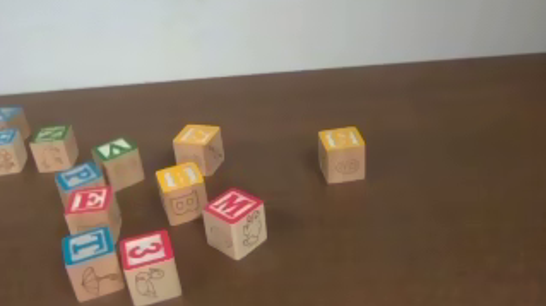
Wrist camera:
The range from the camera to the red-lettered block at pixel (149, 265) is 33.0 cm.
A gripper closing on the red-lettered block at pixel (149, 265) needs an opening of about 3.0 cm.
Measured across, the cube at pixel (343, 163) comes to 3.6 cm.
The range from the camera to the cube at pixel (343, 163) is 42.4 cm.
